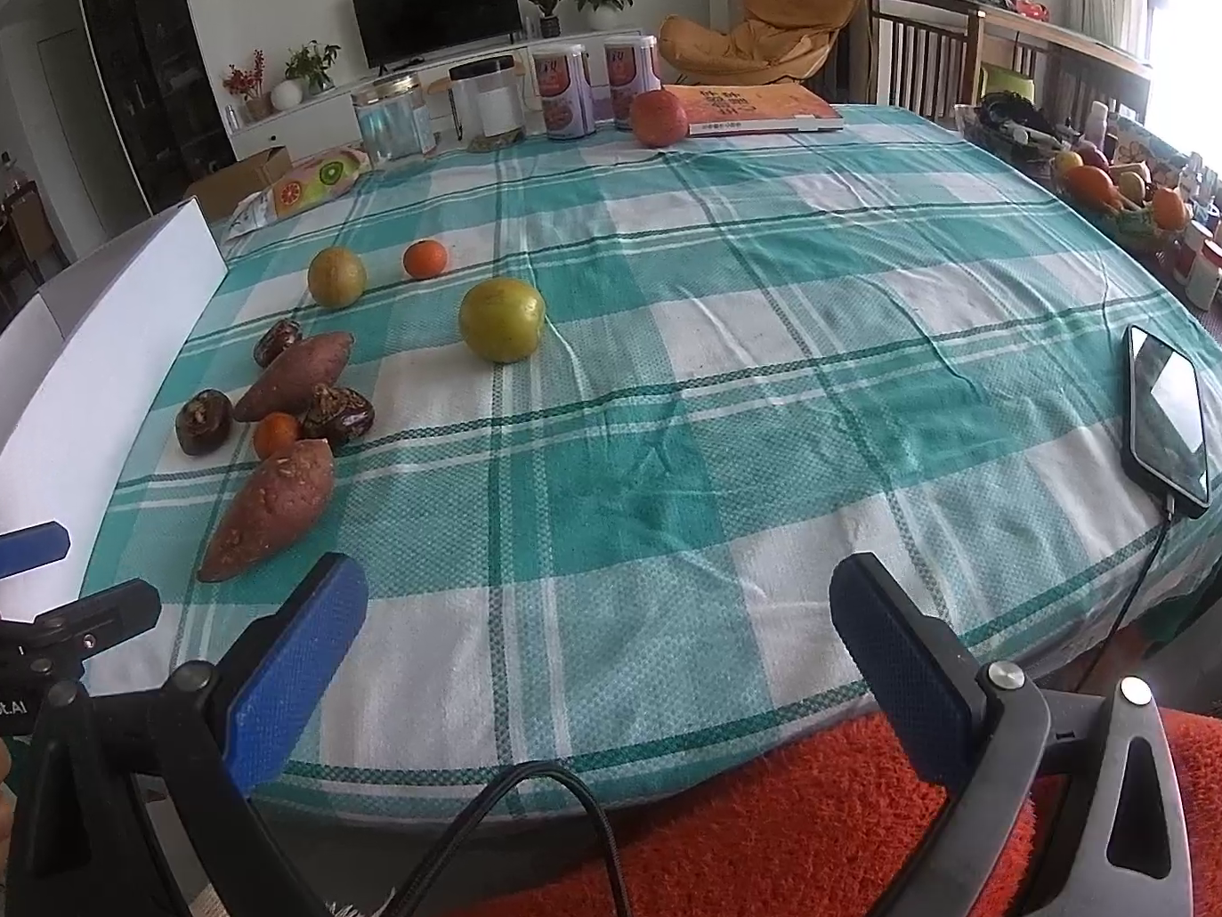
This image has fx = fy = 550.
How much is the width of the yellow-green fruit at pixel <500, 314>?
=> Around 4.9 centimeters
